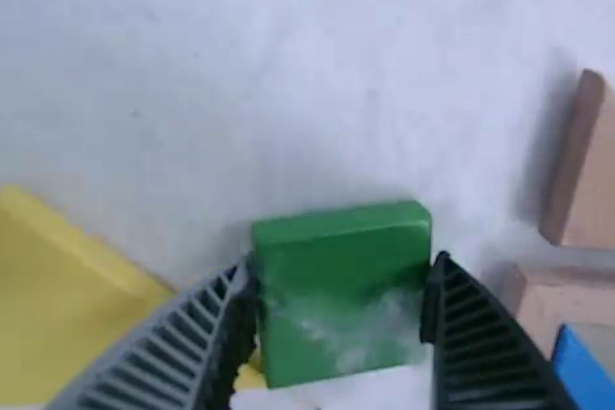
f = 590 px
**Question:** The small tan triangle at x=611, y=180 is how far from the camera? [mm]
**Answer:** about 112 mm

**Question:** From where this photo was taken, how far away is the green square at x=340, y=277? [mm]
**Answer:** about 114 mm

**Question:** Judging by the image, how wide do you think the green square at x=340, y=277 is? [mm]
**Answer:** about 32 mm

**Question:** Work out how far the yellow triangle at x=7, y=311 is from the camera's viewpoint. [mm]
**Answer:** about 121 mm

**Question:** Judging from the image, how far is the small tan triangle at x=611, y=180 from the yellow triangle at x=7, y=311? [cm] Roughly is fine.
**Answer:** about 12 cm

